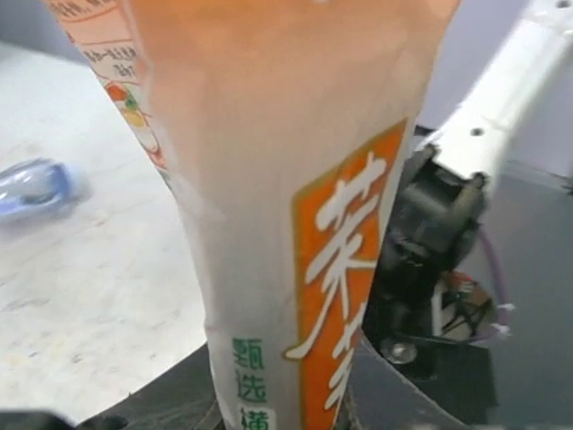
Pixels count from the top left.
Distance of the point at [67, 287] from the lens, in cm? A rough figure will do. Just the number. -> 51
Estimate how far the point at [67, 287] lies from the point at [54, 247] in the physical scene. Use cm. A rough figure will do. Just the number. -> 5
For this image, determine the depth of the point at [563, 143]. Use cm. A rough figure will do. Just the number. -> 78
